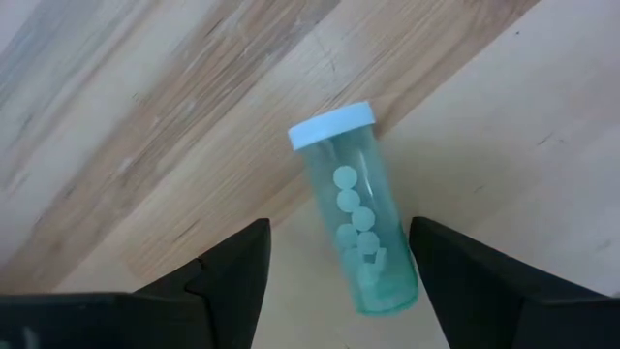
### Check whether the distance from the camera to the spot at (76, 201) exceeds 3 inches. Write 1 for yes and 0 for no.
1

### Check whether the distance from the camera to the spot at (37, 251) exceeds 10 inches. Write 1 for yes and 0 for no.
0

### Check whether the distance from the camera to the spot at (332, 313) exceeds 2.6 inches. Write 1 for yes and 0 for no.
1

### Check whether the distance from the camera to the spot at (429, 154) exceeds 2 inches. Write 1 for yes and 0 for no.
1

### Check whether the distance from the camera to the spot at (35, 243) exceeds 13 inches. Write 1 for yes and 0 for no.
0

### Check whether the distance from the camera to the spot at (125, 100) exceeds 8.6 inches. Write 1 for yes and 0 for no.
0

